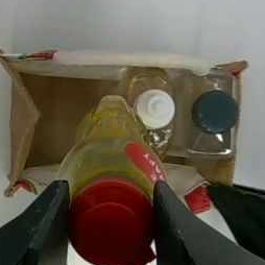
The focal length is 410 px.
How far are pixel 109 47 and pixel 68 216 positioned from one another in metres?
0.39

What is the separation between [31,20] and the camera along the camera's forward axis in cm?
48.6

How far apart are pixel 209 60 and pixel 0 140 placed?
0.902 ft

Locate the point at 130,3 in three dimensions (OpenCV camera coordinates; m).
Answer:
(-0.004, -0.159, 0.506)

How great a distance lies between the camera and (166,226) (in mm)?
112

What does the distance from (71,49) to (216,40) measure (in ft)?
0.60

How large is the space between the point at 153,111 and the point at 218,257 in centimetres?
23.5

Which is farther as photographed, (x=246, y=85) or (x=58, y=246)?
(x=246, y=85)

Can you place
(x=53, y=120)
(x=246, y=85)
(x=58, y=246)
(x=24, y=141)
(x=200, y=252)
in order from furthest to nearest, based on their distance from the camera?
1. (x=246, y=85)
2. (x=53, y=120)
3. (x=24, y=141)
4. (x=58, y=246)
5. (x=200, y=252)

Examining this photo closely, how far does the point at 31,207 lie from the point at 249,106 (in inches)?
17.76

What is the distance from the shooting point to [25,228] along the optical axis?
0.312 feet

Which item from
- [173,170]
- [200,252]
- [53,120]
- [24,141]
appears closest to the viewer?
[200,252]

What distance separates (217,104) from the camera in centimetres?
33.0

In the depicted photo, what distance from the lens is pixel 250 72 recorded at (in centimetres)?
52.6

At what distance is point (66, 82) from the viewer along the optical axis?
483 millimetres

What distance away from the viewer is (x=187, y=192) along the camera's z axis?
1.260 ft

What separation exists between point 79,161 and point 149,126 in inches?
6.71

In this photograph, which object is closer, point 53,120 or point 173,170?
point 173,170

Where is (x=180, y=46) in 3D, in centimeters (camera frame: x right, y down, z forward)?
(6.0, -10.7, 51.4)

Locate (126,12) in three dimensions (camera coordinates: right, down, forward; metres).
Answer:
(-0.008, -0.147, 0.505)

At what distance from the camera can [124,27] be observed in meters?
0.50

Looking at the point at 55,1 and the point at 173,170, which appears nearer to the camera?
the point at 173,170

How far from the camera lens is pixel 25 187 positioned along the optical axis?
0.34 m
